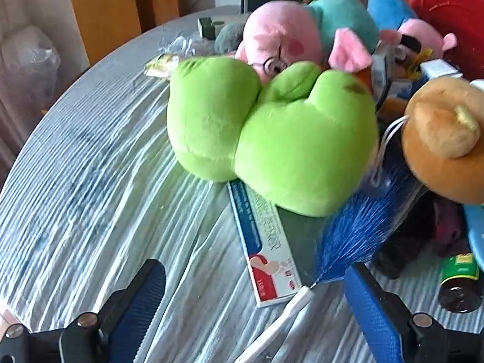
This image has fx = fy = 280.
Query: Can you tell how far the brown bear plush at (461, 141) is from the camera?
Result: 13.2cm.
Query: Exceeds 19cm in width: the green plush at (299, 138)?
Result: No.
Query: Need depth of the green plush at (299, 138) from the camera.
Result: 20.0cm.
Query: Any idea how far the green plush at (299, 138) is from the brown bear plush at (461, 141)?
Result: 11.6cm.
